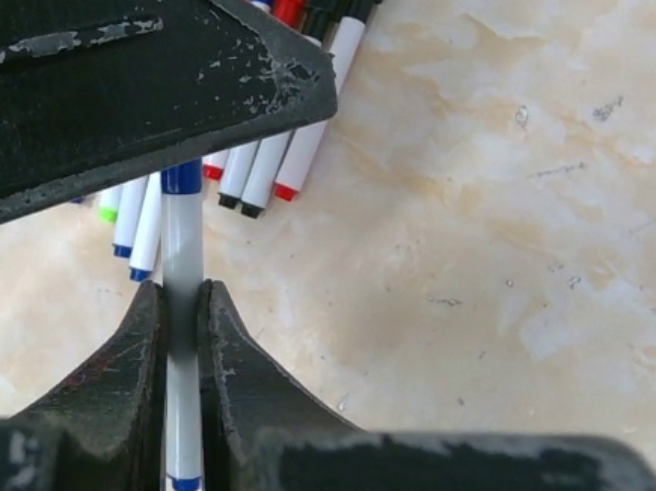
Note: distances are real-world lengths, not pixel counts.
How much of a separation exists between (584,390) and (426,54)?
0.124m

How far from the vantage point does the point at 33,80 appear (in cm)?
10.2

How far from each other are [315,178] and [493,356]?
0.087 meters

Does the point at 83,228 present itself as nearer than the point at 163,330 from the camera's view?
No

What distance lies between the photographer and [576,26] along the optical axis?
0.233m

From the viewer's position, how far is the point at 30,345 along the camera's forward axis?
0.271 meters

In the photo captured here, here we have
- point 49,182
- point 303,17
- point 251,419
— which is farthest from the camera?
point 303,17

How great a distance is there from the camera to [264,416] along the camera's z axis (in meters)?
0.078

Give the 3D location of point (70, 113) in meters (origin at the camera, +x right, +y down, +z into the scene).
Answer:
(-0.044, -0.023, 0.106)

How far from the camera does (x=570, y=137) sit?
0.232m

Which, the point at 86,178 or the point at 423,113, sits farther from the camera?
the point at 423,113

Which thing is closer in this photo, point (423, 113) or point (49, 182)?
point (49, 182)

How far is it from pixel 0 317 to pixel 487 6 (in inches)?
9.32

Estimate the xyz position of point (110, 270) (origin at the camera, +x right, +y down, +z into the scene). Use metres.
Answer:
(-0.091, 0.011, 0.264)

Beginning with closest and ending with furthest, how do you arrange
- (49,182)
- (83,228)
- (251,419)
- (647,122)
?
(251,419), (49,182), (647,122), (83,228)

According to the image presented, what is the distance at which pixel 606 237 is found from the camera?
0.748 ft

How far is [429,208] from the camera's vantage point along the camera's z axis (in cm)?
24.0

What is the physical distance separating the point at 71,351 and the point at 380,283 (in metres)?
0.133

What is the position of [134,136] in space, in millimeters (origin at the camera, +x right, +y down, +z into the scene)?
(-34, -19, 112)

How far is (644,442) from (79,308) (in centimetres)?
20.8

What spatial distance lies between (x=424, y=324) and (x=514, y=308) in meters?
0.030

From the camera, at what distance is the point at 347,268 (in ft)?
0.802

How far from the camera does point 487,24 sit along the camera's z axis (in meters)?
0.238
